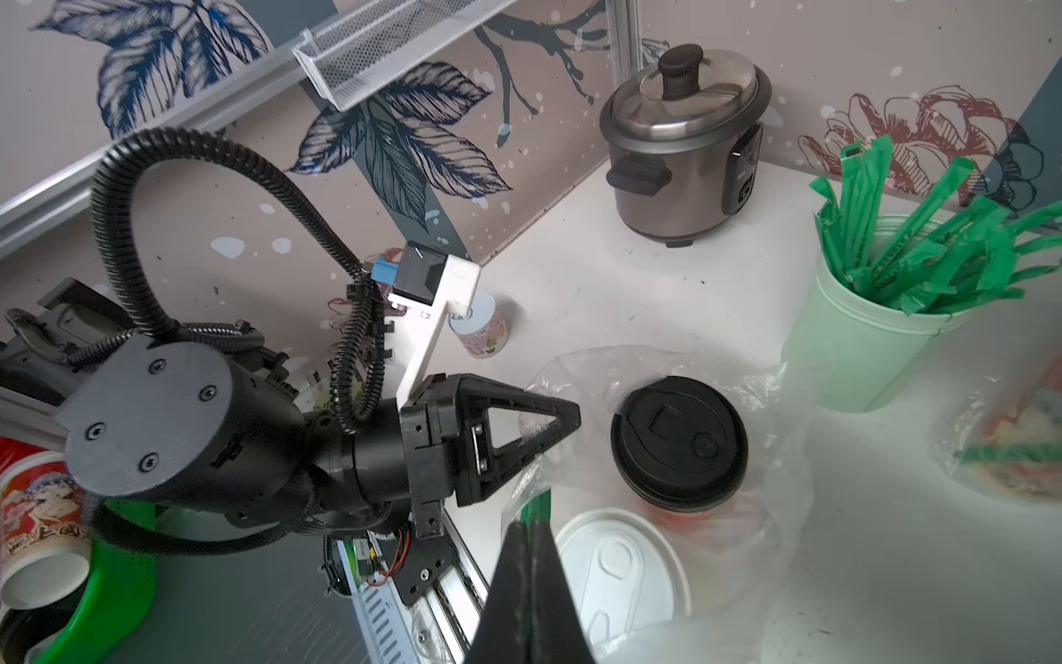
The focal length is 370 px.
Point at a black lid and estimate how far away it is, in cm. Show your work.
Location: (680, 444)
Opposite edges: (620, 472), (740, 419)
Size in pixels = √((740 - 620)² + (472 - 419)²) = 131 px
Real size ≈ 8.6 cm
Distance from the camera = focal length × real size / size in pixels = 370 × 8.6 / 131 = 24.3 cm
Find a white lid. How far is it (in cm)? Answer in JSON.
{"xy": [628, 584], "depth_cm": 21.3}
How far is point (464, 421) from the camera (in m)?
0.21
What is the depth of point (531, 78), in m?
0.66
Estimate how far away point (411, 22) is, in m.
0.46
